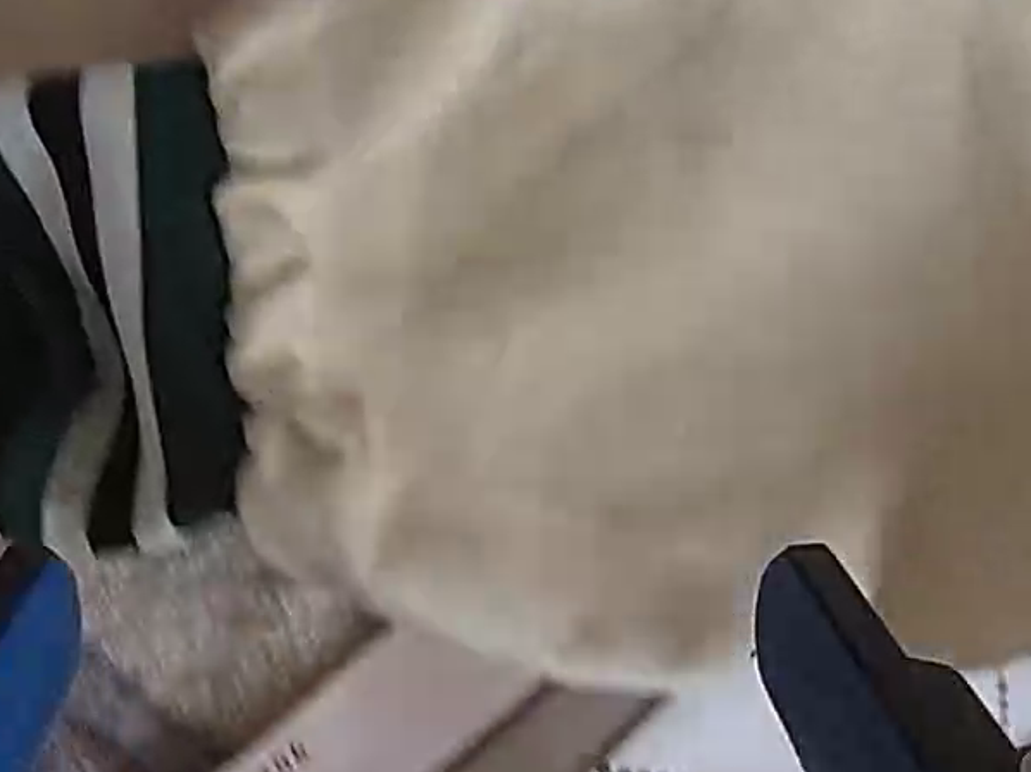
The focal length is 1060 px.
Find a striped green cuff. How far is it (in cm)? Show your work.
Pixel: (90, 230)
Endpoints: (69, 76), (137, 547)
Span in pixels = √((137 − 69)² + (547 − 76)²) = 476 px
Physical span ≈ 8.7 cm
Distance from the camera = focal length × physical span ÷ span in pixels = 1060 × 8.7 ÷ 476 = 19.4 cm
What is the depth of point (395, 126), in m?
0.196
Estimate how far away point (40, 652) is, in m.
0.095
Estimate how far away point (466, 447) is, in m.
0.190
